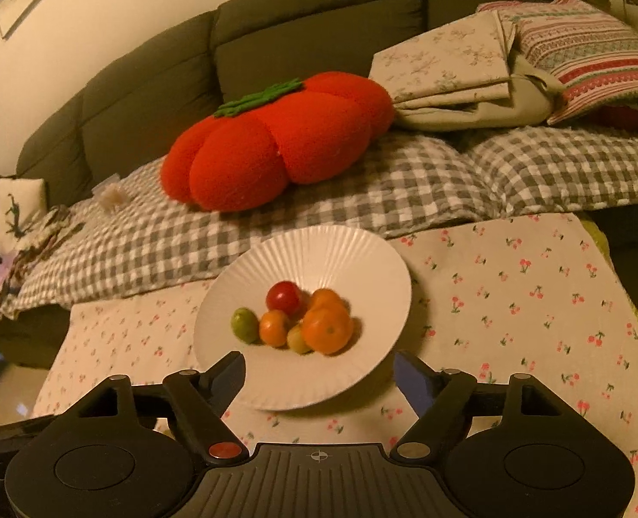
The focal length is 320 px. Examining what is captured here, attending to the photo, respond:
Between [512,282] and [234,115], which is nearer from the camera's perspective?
[512,282]

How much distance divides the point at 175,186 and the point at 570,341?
0.484 metres

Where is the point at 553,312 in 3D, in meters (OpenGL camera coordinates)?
(0.212, -0.044, -0.231)

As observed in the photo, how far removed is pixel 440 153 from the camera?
41.8 centimetres

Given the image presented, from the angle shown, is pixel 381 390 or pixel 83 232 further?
pixel 83 232

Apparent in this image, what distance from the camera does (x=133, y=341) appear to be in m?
0.372

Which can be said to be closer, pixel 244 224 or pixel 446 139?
pixel 244 224

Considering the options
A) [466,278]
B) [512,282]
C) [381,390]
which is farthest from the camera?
[466,278]

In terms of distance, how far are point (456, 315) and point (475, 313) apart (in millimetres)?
19

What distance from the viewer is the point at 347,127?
1.153 feet

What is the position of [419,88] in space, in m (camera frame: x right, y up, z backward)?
(0.162, 0.281, -0.455)

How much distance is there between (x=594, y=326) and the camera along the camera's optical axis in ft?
0.660

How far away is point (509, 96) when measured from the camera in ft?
1.198

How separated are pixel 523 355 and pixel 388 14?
78.4cm

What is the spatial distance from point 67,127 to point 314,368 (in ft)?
4.212

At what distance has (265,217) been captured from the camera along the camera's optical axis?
1.331ft

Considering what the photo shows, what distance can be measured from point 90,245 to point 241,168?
1.255ft

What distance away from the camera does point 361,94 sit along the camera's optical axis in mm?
383

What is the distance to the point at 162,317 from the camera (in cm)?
39.1

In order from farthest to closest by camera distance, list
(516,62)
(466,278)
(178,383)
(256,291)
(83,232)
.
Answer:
1. (83,232)
2. (516,62)
3. (256,291)
4. (466,278)
5. (178,383)

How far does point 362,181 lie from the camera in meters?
0.395

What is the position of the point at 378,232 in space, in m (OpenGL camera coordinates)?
(0.066, 0.029, -0.355)

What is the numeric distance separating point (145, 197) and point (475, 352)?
2.077 feet
